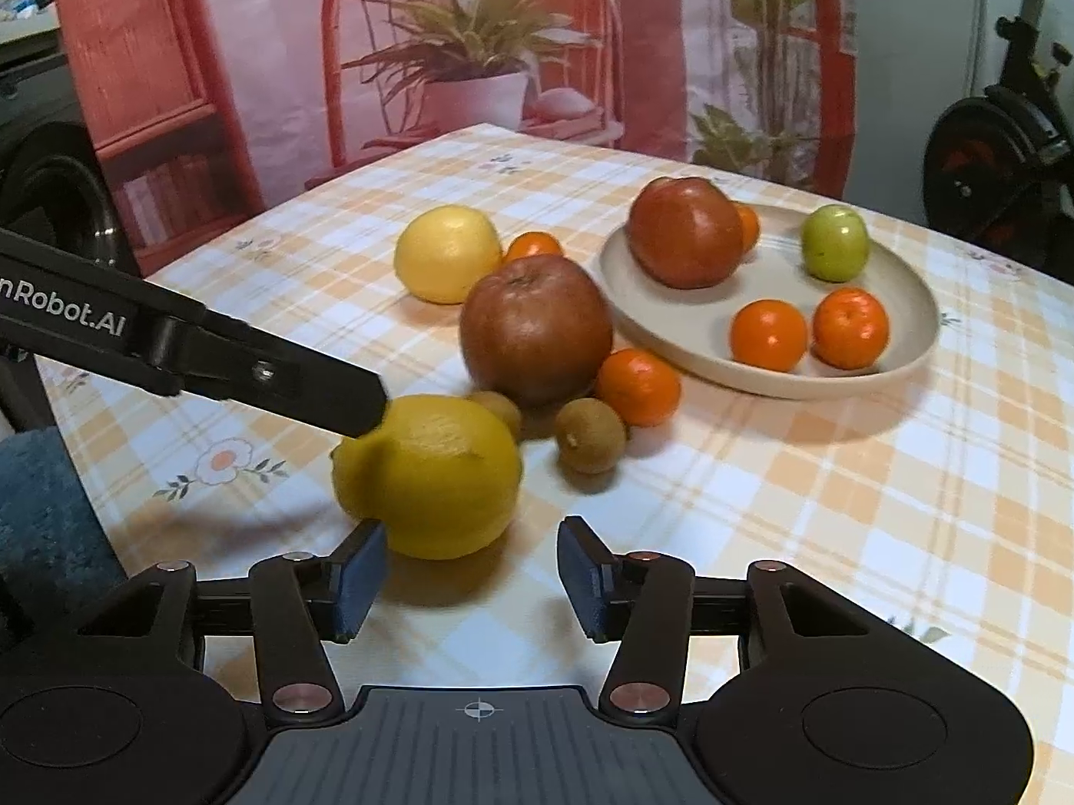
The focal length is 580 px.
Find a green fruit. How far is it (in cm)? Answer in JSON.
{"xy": [833, 231], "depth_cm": 27.5}
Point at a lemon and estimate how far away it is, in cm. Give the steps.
Location: (449, 248)
Opposite edges: (408, 290), (484, 214)
Size in pixels = √((484 − 408)² + (290 − 214)²) = 107 px
Physical size ≈ 6.1 cm
Distance = focal length × physical size ÷ size in pixels = 580 × 6.1 ÷ 107 = 33.1 cm
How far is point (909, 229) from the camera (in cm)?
35.9
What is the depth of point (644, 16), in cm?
66.9
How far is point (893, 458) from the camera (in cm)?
19.5
